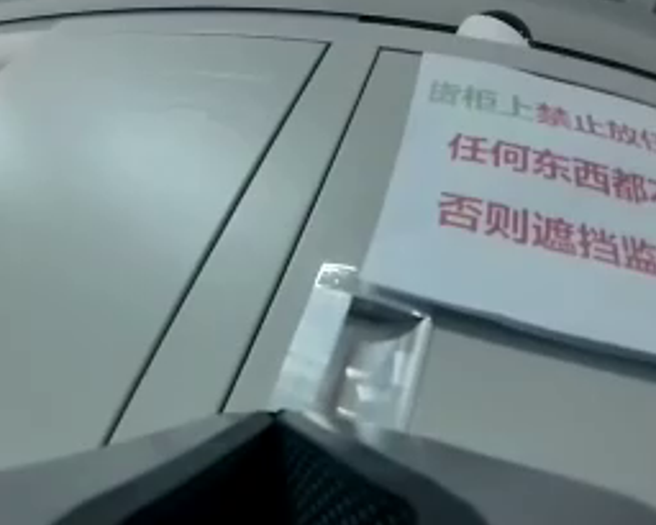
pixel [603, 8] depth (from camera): 85.0 cm
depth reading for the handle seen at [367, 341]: 12.5 cm
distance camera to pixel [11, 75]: 23.4 cm
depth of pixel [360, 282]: 13.6 cm
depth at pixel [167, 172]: 16.6 cm
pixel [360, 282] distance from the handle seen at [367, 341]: 2.1 cm
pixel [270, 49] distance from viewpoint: 21.4 cm
